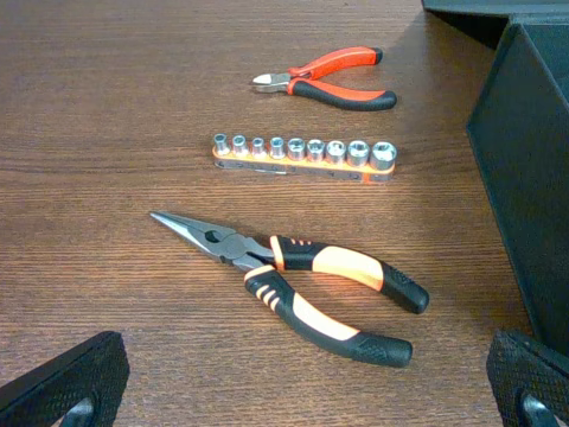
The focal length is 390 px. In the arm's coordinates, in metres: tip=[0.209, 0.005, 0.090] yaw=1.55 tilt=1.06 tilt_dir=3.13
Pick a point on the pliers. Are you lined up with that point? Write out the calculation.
Pliers: pixel (231, 248)
Going straight down, the gripper lands at: (311, 411)
Offset right in the image ≈ -0.046 m
Offset up in the image ≈ 0.080 m
Image right, in the arm's axes = (cos(yaw), sin(yaw)) = (cos(1.55), sin(1.55)) = (0.021, 1.000)
Image up, in the arm's axes = (-sin(yaw), cos(yaw)) = (-1.000, 0.021)
Move = offset right * image right + offset up * image up = -0.046 * (0.021, 1.000) + 0.080 * (-1.000, 0.021) = (-0.081, -0.044) m
New position = tip + move = (0.209, 0.005) + (-0.081, -0.044) = (0.128, -0.039) m
Length of the move = sqrt((-0.081)^2 + (-0.044)^2) = 0.092 m
Lined up (within 0.02 m)? 0.092 >= 0.02, so no
